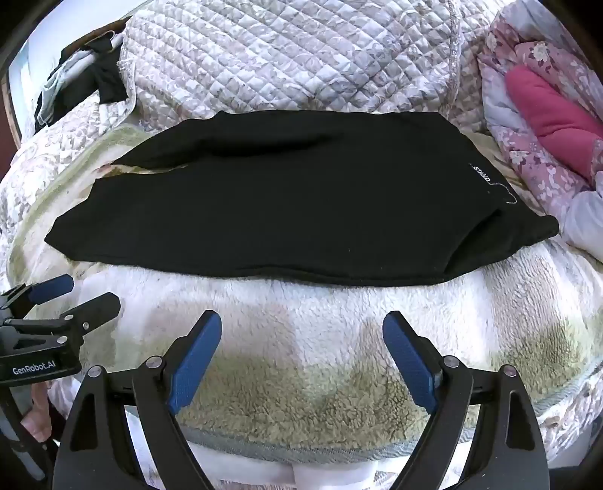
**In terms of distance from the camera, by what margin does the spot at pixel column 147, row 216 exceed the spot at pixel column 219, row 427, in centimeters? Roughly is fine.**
11 centimetres

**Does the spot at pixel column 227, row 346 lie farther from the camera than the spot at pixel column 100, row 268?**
no

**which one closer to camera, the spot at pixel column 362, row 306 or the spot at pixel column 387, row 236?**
the spot at pixel column 362, row 306

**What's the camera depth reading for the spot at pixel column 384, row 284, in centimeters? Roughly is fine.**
14 centimetres

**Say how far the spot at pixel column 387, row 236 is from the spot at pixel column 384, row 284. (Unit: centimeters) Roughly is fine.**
4 centimetres

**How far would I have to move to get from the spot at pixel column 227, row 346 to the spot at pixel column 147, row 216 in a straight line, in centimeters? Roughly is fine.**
17 centimetres

